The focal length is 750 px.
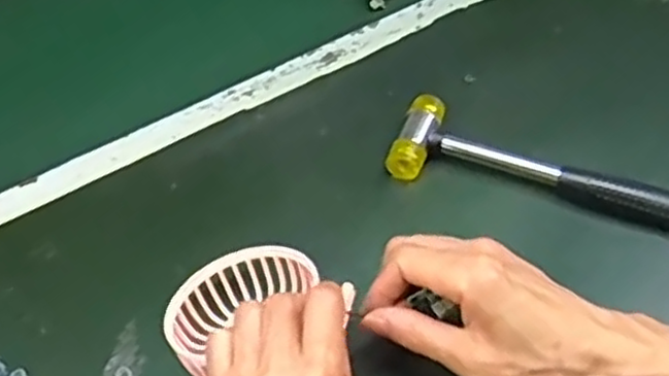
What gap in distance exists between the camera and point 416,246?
0.39m

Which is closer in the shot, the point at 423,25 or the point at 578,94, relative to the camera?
the point at 578,94

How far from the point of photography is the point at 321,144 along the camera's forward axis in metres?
0.54

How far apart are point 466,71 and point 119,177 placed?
0.27 m

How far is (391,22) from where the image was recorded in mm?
626

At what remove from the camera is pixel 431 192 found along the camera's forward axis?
510 mm

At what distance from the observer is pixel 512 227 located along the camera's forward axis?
0.51m

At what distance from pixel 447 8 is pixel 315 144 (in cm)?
18.4

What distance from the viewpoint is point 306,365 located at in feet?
1.15

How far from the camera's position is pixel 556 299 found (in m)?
0.37

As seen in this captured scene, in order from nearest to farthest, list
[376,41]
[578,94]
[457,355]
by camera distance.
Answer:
[457,355], [578,94], [376,41]

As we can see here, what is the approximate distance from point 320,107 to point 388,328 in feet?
0.69

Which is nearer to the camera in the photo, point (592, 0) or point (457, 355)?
point (457, 355)

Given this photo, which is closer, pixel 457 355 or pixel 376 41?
pixel 457 355

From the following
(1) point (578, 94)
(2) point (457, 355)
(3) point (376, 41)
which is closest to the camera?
(2) point (457, 355)

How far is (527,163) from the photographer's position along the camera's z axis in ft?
1.62

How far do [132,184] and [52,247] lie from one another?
0.07 m

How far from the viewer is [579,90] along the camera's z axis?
1.820 feet

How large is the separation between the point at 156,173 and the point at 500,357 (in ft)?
0.95

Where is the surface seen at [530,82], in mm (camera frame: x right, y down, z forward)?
(146, -79, 562)

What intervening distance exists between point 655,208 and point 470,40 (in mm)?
190

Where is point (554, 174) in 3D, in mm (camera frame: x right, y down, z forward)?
(142, -9, 489)

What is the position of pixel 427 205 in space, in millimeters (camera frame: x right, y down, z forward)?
(62, 11, 509)
